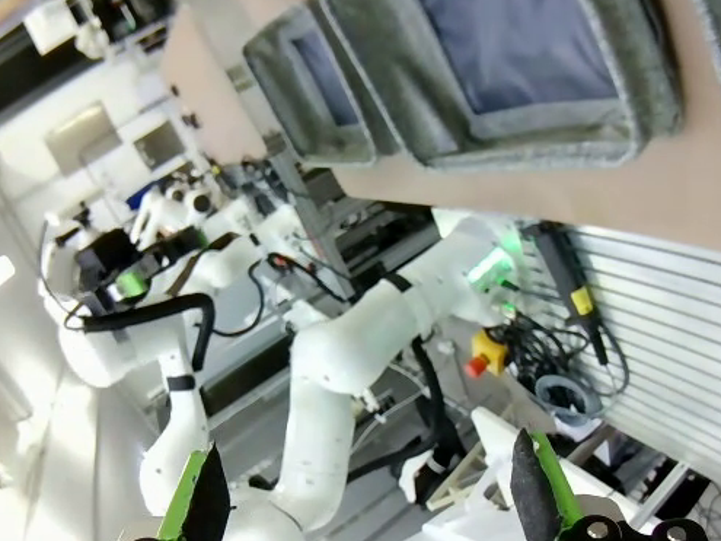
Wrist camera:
[request] Would pixel (717, 134) be more than 700 millimetres from the camera in this shot? Return a boolean.
[reply] False
[request] Would pixel (618, 175) be more than 200 millimetres from the camera in this shot? Return a boolean.
[reply] True
[request] Would pixel (599, 266) be more than 2000 millimetres from the camera in this shot? Return a boolean.
[reply] False
[request] Would pixel (691, 401) be more than 1000 millimetres from the camera in this shot? Return a boolean.
[reply] False
[request] Would pixel (16, 292) be more than 3000 millimetres from the camera in this shot? Return a boolean.
[reply] True
[request] Would pixel (640, 86) be more than 100 millimetres from the camera in this shot? Return a boolean.
[reply] True
[request] Please determine how far apart pixel (618, 175) and pixel (16, 292) are. (Unit: mm) Roughly is fine. Write numbers in words.
[reply] Five thousand thirty-nine millimetres.
[request] How far do you reckon pixel (394, 229) is from pixel (717, 134)? (Unit: mm) Roughly is fine. Write numbers in words.
[reply] Two thousand ninety-three millimetres.
